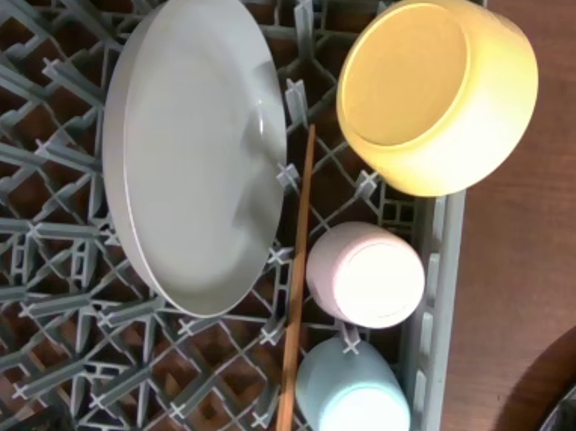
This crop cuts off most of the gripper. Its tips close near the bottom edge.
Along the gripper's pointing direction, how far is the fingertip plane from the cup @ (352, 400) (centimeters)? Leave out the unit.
15.6
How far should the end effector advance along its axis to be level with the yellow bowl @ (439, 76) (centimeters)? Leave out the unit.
20.2
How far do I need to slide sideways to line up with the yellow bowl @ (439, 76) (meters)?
right: 0.064
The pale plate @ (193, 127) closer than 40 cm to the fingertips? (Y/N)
Y.
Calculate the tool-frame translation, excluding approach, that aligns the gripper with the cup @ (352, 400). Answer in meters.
right: 0.021, then down: 0.135
